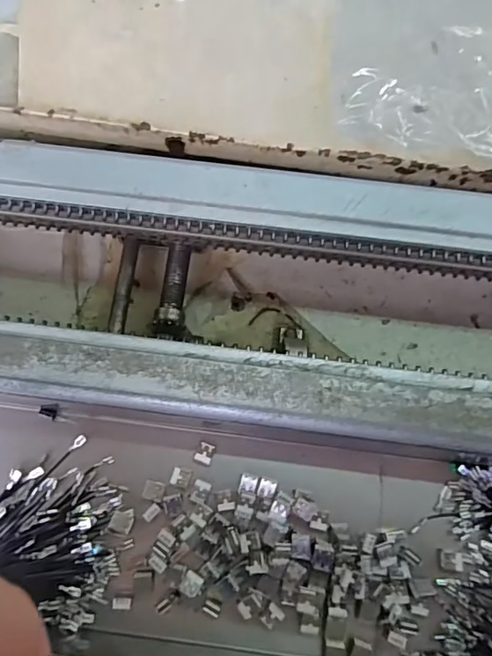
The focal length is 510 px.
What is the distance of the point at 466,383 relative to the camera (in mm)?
370

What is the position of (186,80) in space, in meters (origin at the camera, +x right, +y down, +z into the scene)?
(-0.051, -0.209, 0.426)

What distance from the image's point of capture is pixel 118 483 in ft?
1.26

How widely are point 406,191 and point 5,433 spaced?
14.28 inches

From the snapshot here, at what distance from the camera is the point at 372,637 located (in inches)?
14.77

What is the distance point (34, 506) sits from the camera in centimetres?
37.6

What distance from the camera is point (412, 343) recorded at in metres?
0.49

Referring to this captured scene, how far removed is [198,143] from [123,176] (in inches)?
2.92

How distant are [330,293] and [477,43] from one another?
0.809 ft

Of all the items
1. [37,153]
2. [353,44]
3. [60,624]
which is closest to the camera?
[60,624]

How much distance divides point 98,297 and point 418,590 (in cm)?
35.9

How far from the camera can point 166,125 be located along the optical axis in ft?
1.37

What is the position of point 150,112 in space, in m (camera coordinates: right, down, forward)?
(-0.079, -0.179, 0.417)

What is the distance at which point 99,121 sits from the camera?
41.4 cm

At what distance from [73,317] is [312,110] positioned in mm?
280

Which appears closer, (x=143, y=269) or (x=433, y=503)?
(x=433, y=503)

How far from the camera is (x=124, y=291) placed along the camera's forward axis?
0.45 meters

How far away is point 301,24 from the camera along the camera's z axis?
0.44m

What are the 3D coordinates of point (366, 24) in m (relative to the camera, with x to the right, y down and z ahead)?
(0.102, -0.259, 0.439)

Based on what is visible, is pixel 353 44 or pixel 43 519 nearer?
pixel 43 519

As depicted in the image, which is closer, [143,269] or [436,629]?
[436,629]

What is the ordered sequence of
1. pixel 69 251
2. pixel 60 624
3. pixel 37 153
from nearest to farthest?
1. pixel 60 624
2. pixel 37 153
3. pixel 69 251

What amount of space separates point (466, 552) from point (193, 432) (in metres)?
0.22
